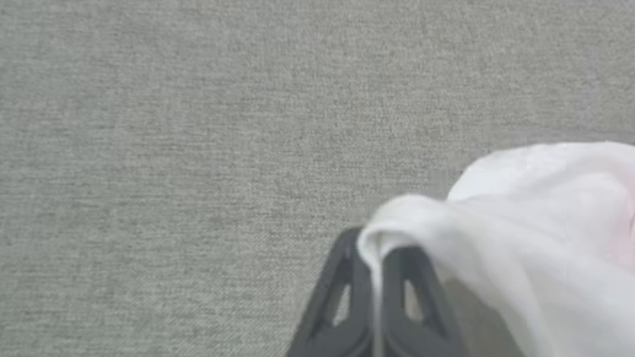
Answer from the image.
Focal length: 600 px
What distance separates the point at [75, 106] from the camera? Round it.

I'd say 8in.

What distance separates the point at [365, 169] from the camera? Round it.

I'd say 8in.

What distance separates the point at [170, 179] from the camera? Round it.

I'd say 8in.

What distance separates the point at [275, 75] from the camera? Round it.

I'd say 9in.

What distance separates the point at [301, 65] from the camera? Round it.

I'd say 9in.

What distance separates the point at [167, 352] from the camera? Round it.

I'd say 7in.

